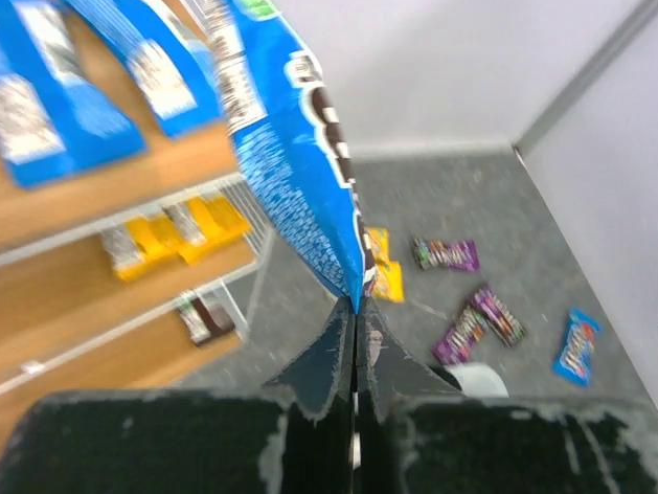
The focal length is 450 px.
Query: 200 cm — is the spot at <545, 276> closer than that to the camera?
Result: Yes.
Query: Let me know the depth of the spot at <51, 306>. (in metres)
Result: Somewhere near 0.376 m.
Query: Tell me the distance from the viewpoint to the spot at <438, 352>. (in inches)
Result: Around 27.5 in.
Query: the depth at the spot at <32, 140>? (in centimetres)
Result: It's 24.1 cm away.
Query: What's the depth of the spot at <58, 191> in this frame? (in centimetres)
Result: 24.7 cm, roughly.
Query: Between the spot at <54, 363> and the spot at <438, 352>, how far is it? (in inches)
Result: Roughly 20.2 in in a straight line.
